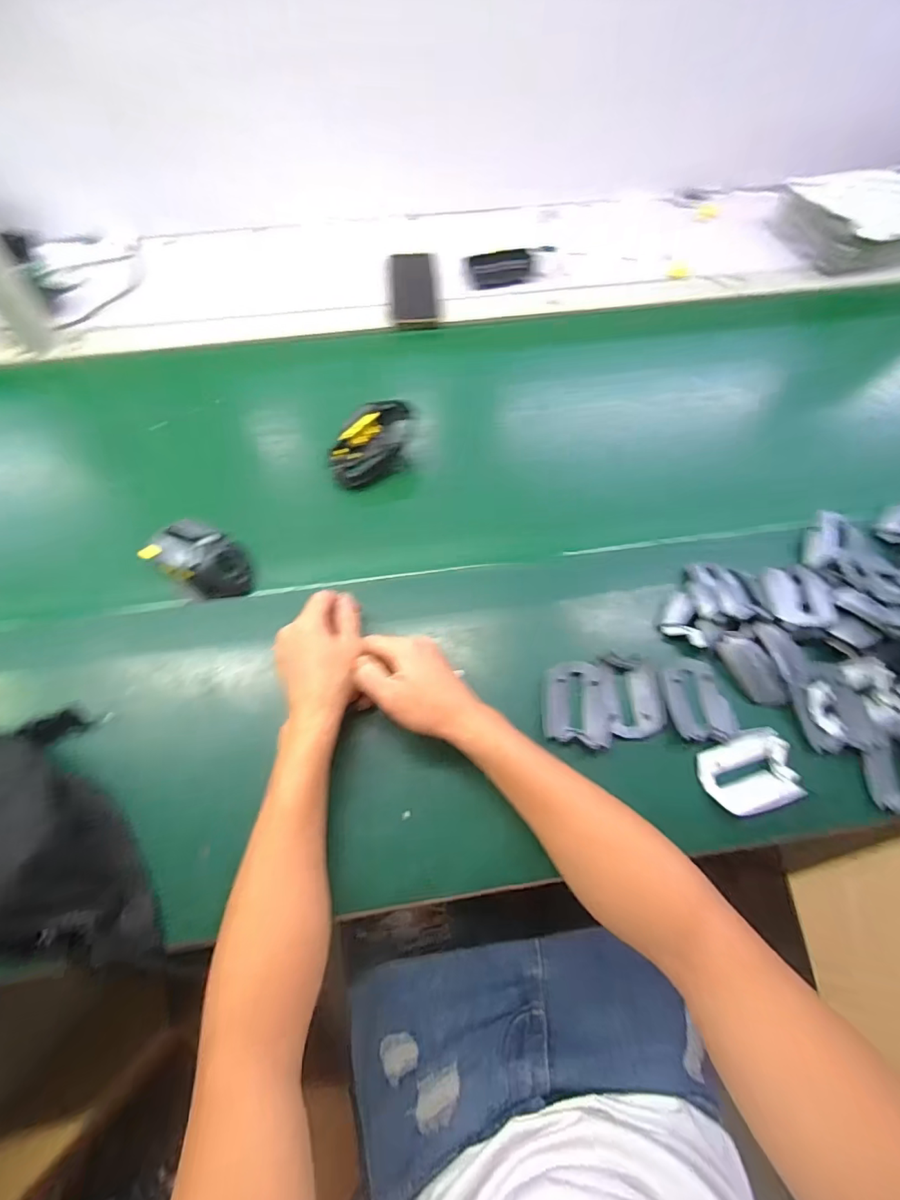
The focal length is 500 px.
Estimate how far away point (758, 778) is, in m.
0.446
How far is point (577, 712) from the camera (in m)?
0.468
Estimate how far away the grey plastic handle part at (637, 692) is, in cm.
48.1
